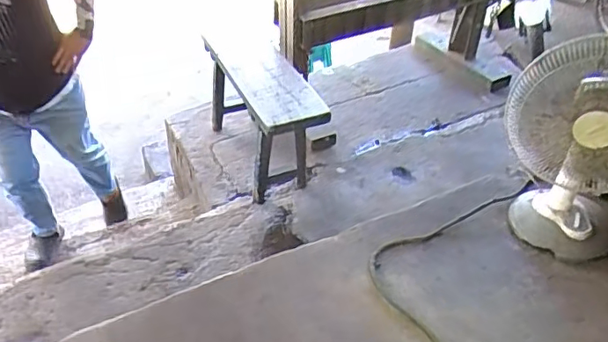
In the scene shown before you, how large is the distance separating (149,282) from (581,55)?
144.8 cm

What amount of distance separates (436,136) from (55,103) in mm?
1622

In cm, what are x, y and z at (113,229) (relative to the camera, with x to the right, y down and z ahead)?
(-83.8, 26.1, 237.2)

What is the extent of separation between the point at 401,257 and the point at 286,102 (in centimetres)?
66.9

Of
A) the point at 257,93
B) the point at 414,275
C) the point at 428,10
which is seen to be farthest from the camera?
the point at 428,10

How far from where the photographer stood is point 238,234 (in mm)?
2071

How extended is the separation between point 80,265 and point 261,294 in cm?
79.5

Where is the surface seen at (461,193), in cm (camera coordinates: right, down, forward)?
(51.5, 7.8, 190.6)

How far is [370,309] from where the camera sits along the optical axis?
5.014ft

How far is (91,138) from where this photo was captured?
2106mm

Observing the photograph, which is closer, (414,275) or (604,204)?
(414,275)

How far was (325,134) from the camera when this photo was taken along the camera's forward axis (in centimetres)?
246.8

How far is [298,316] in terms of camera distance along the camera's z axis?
1469mm

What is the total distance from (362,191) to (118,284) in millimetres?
1015

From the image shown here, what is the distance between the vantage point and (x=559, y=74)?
1477 millimetres

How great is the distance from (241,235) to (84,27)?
37.92 inches

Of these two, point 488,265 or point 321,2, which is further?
point 321,2

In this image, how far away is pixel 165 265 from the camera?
194.6 centimetres

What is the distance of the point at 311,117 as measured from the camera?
1.89 m

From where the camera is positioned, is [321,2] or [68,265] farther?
[321,2]

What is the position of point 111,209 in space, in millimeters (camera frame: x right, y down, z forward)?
(-930, 187, 2596)

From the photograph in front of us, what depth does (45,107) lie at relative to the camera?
1895 mm

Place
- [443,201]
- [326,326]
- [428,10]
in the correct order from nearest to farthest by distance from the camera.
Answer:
[326,326] < [443,201] < [428,10]
